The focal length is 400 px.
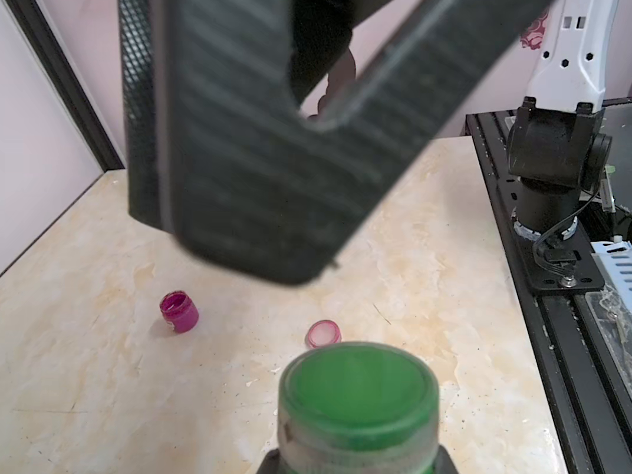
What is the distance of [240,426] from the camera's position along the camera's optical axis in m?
0.35

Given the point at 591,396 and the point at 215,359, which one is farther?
the point at 215,359

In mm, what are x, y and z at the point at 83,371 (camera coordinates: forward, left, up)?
(444, 247, -136)

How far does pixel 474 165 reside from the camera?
23.32 inches

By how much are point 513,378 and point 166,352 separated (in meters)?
0.35

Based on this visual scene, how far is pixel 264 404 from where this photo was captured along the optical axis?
367 mm

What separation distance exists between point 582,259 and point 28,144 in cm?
85.1

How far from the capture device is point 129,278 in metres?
0.55

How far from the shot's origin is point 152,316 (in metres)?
0.49

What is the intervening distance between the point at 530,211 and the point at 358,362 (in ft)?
1.35

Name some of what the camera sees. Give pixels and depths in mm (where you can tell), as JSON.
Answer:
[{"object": "open magenta jar", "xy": [178, 312], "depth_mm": 447}, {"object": "pink lid", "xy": [324, 333]}]

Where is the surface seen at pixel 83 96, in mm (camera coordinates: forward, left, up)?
(803, 439, 249)

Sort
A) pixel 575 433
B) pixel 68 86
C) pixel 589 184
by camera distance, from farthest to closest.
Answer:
pixel 68 86 → pixel 589 184 → pixel 575 433

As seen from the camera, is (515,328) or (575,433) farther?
(515,328)

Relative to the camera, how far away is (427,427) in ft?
0.23

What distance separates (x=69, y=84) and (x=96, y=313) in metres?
0.48

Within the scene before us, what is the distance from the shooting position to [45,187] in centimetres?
74.3

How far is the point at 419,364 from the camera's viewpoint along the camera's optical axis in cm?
8.2
